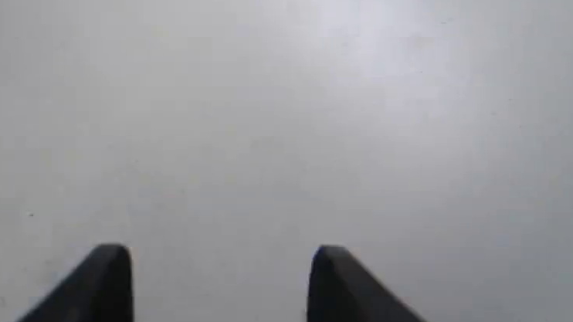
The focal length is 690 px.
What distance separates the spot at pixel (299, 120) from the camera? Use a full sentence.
The spot at pixel (299, 120) appears at a camera distance of 28.5cm.
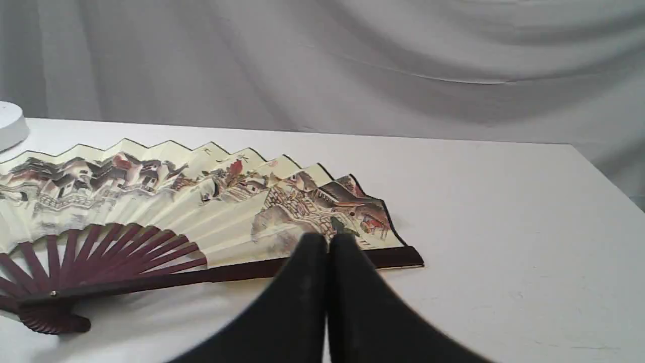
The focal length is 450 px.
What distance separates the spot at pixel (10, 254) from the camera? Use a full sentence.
The spot at pixel (10, 254) appears at a camera distance of 39.5cm.
